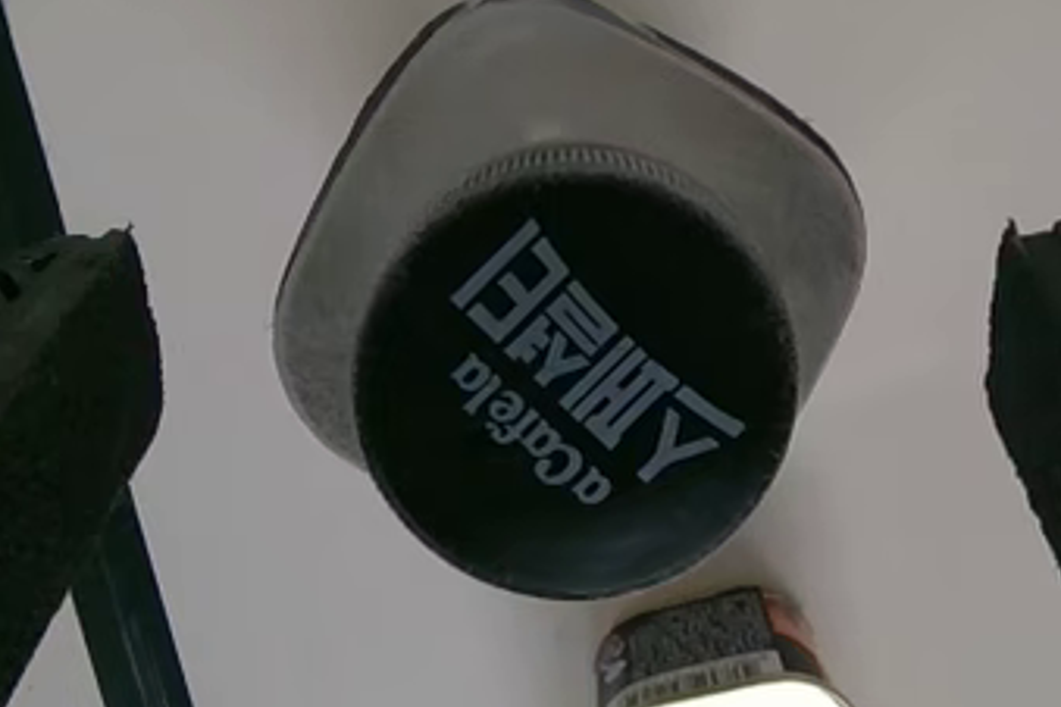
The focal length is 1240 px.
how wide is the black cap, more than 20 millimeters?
Yes.
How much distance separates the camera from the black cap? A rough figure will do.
106 millimeters from the camera.
